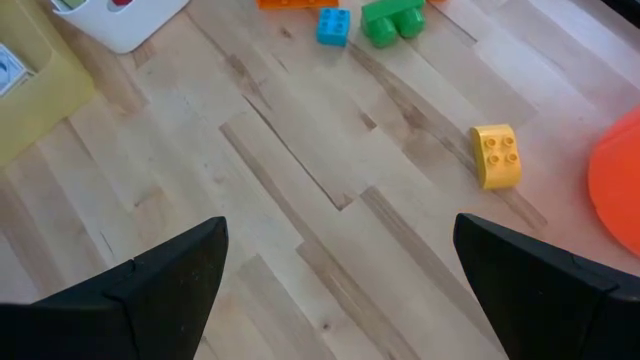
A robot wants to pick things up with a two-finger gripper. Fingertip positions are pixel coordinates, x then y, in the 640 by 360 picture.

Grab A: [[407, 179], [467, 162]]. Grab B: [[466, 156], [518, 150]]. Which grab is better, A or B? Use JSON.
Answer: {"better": "B", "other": "misses"}

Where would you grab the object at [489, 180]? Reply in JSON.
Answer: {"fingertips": [[464, 159], [520, 153]]}

